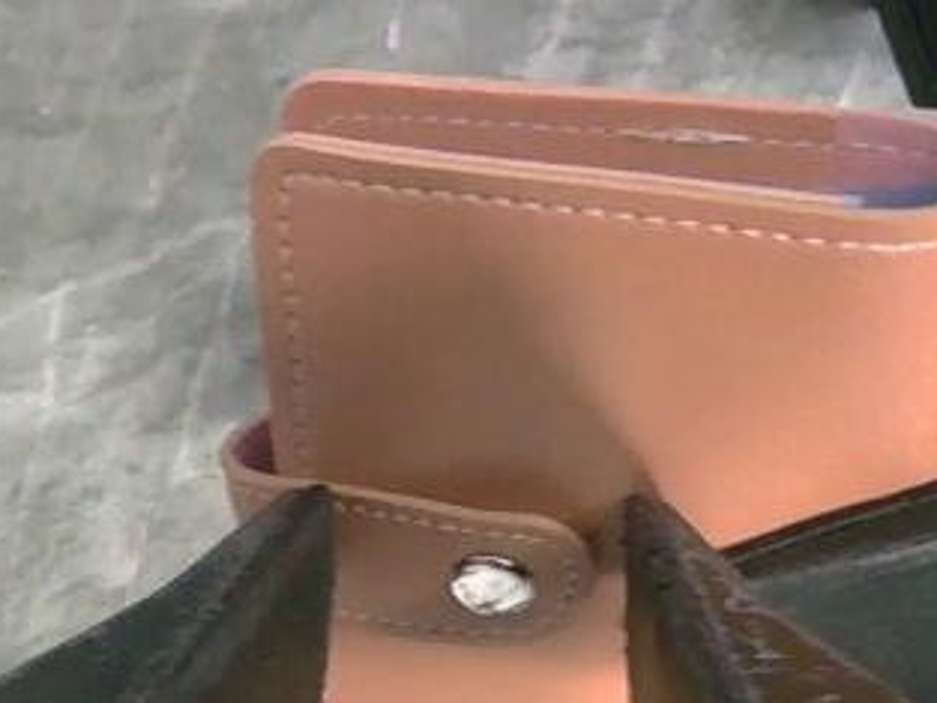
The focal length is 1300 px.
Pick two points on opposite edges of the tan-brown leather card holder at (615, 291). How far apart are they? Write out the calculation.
Physical size ≈ 7.6 cm
Edge pixels: (232, 436), (882, 493)
Size in pixels = √((882 - 232)² + (493 - 436)²) = 652 px
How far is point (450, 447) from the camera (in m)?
0.143
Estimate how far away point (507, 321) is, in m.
0.133
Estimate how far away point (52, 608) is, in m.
0.237
